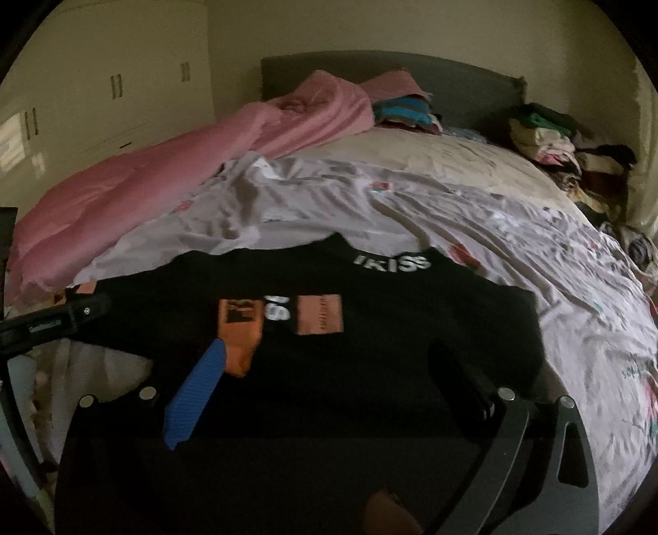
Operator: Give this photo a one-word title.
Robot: Bedroom
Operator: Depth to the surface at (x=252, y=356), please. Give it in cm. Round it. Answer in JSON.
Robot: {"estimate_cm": 20}
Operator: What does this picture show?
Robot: A black shirt with orange patches and white lettering lies spread on a rumpled bed with a pink blanket, with a pile of clothes near the headboard and gripper parts in the foreground.
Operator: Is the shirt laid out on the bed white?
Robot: No, it is black.
